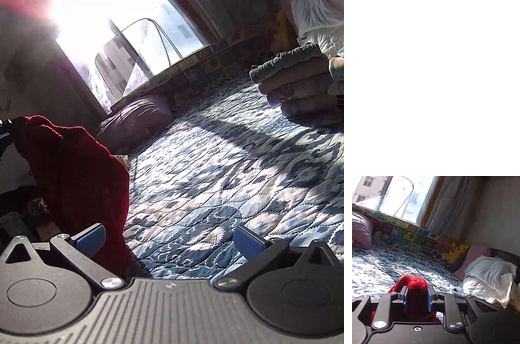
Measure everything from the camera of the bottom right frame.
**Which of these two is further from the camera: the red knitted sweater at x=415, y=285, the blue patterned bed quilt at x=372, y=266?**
The blue patterned bed quilt

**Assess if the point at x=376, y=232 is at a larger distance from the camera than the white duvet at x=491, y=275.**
Yes

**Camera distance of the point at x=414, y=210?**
1.80 m

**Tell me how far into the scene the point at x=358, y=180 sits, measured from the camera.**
1.28 m

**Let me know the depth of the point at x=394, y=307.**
0.09 m

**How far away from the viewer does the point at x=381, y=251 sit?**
1.34 m

